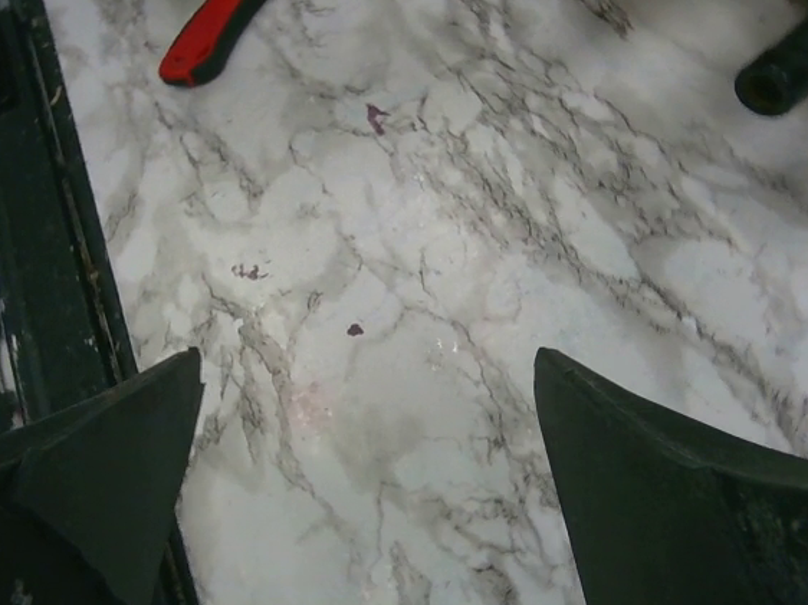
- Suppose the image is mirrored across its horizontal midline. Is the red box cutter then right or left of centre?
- left
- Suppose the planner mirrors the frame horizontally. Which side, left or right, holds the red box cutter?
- right
